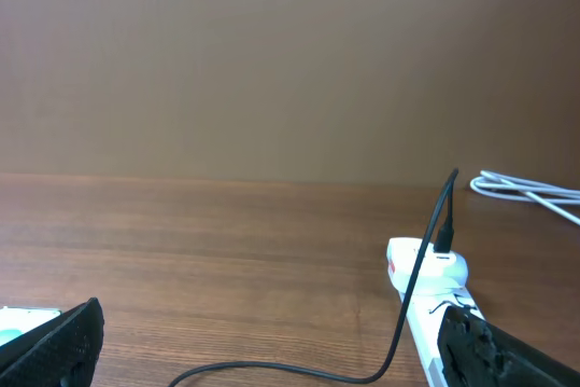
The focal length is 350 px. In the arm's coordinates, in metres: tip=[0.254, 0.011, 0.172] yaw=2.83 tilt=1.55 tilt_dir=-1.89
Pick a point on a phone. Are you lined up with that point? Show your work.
Phone: pixel (11, 321)
Spot straight below the gripper: below the picture
Gap right in the picture ≈ -0.243 m
Gap up in the picture ≈ 0.170 m
Picture right, in the arm's axes = (cos(yaw), sin(yaw)) = (cos(2.83), sin(2.83)) = (-0.952, 0.307)
Picture up, in the arm's axes = (-sin(yaw), cos(yaw)) = (-0.307, -0.952)
Move = gap right * picture right + gap up * picture up = -0.243 * (-0.952, 0.307) + 0.170 * (-0.307, -0.952) = (0.179, -0.236) m
New position = tip + move = (0.254, 0.011) + (0.179, -0.236) = (0.433, -0.225) m
Distance to move = sqrt(0.179^2 + (-0.236)^2) = 0.296 m
Lined up (within 0.02 m)? 0.296 >= 0.02, so no
